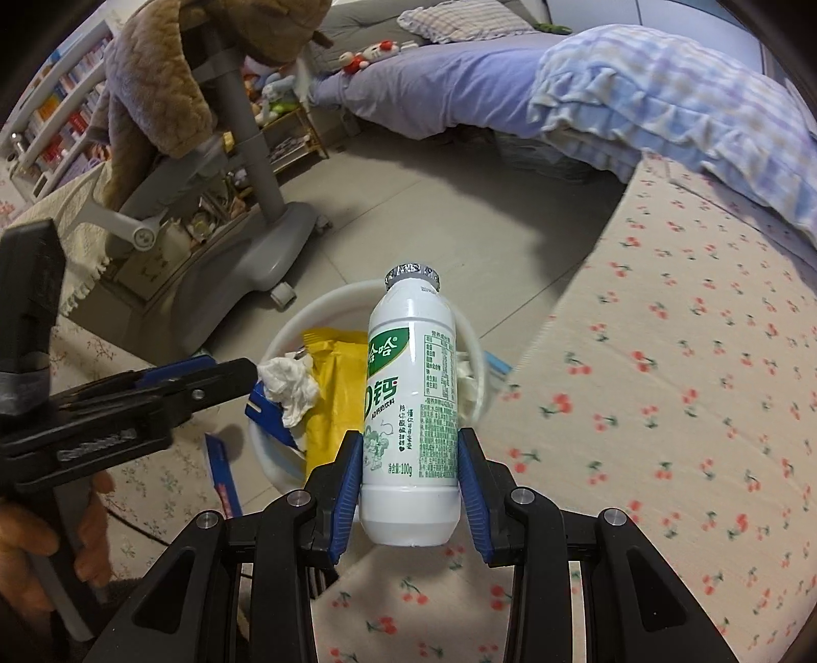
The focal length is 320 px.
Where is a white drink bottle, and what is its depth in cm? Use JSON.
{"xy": [411, 408], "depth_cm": 10.7}
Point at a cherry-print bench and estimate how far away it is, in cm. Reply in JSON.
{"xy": [664, 408], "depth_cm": 13.7}
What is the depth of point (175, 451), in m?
0.45
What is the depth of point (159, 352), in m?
0.93
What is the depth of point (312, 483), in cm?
8.4
